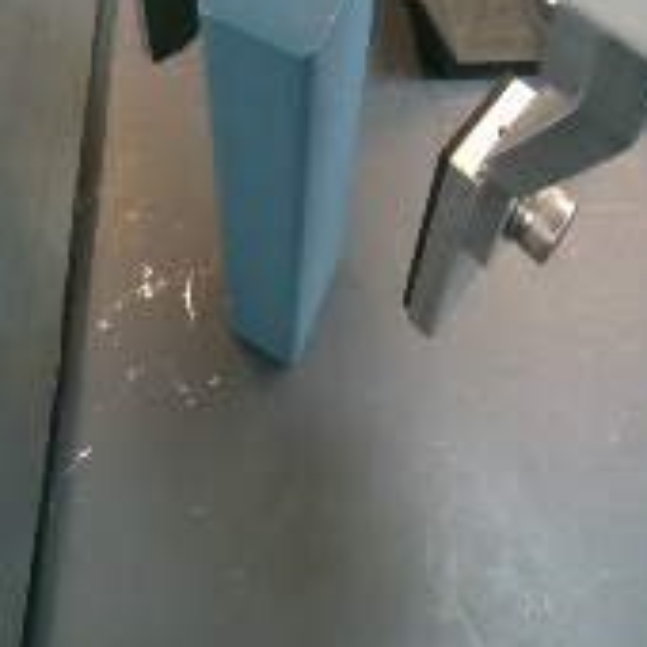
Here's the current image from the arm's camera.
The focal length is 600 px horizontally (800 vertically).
<question>Compute the norm of the vector from the spot at pixel column 127, row 154 to the spot at pixel column 298, row 492. (Unit: m) Format: JSON</question>
<answer>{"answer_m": 0.118}</answer>
<question>Compute the norm of the vector from the spot at pixel column 51, row 237 to the spot at pixel column 371, row 412. (Unit: m) Format: JSON</question>
<answer>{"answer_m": 0.114}</answer>
<question>Compute the norm of the vector from the spot at pixel column 321, row 47 to the spot at pixel column 607, row 470. (Unit: m) Format: JSON</question>
<answer>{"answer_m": 0.139}</answer>
<question>Which object, the spot at pixel column 607, row 470 or the spot at pixel column 321, row 47, has more distance to the camera? Format: JSON</question>
<answer>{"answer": "spot at pixel column 607, row 470"}</answer>
<question>What is the depth value of the spot at pixel column 371, row 412, in m? Format: JSON</question>
<answer>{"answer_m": 0.193}</answer>
<question>The spot at pixel column 51, row 237 and the spot at pixel column 127, row 154: which of them is farther from the lens? Format: JSON</question>
<answer>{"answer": "spot at pixel column 127, row 154"}</answer>
<question>In this picture, how far from the camera is the spot at pixel column 298, row 492, in m? Format: JSON</question>
<answer>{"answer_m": 0.182}</answer>
<question>Estimate how far from the lens the spot at pixel column 325, row 241 is. (Unit: m) Format: JSON</question>
<answer>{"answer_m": 0.176}</answer>
